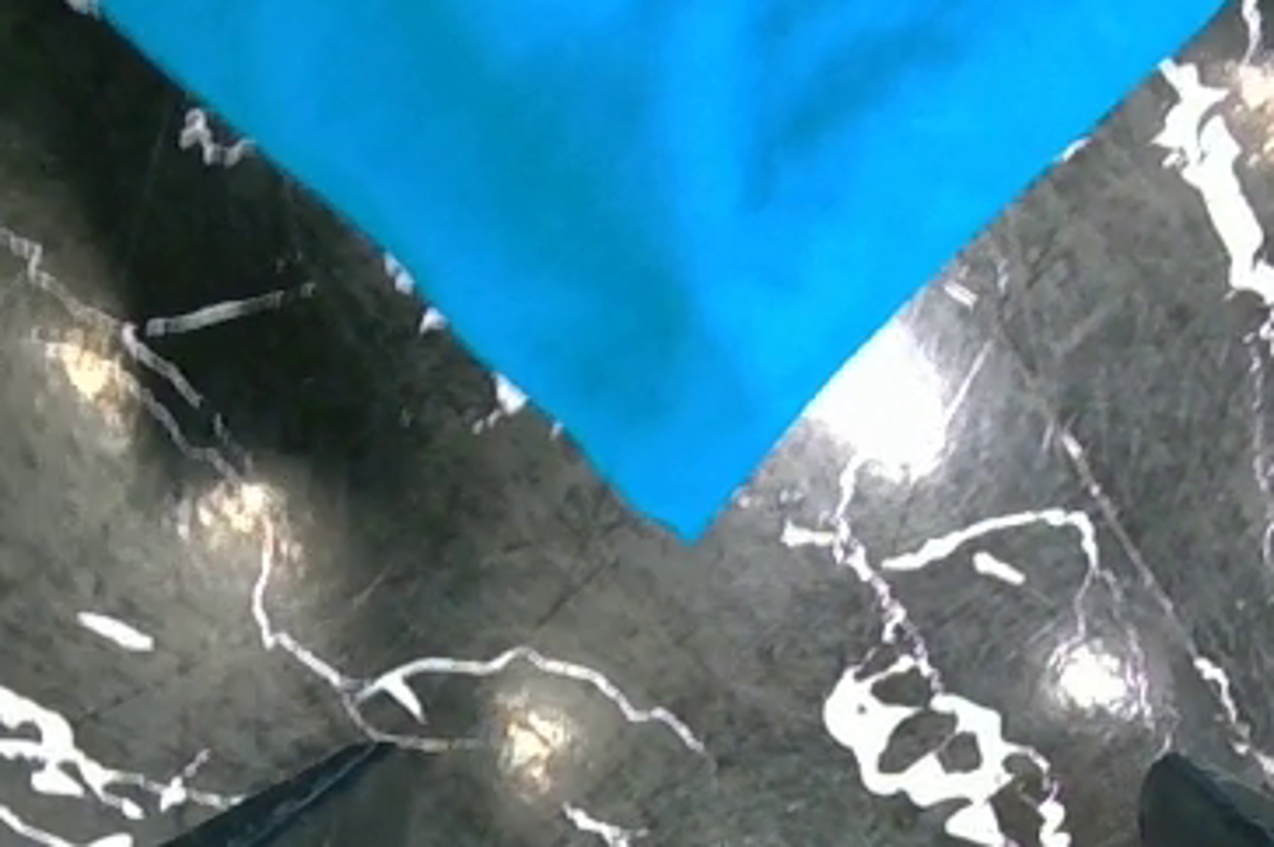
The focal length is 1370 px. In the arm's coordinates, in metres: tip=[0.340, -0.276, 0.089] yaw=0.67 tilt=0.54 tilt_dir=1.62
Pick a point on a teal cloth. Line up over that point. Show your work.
Teal cloth: at (666, 50)
Where the gripper would land: (621, 536)
Offset right in the picture ≈ 0.005 m
Offset up in the picture ≈ 0.071 m
Picture right, in the arm's axes = (cos(yaw), sin(yaw)) = (cos(0.67), sin(0.67)) = (0.784, 0.621)
Picture up, in the arm's axes = (-sin(yaw), cos(yaw)) = (-0.621, 0.784)
Move = offset right × picture right + offset up × picture up = 0.005 × (0.784, 0.621) + 0.071 × (-0.621, 0.784) = (-0.040, 0.059) m
New position = tip + move = (0.340, -0.276) + (-0.040, 0.059) = (0.300, -0.217) m
Length of the move = √((-0.040)² + 0.059²) = 0.071 m
Already lined up (within 0.02 m)? 0.071 ≥ 0.02, so no
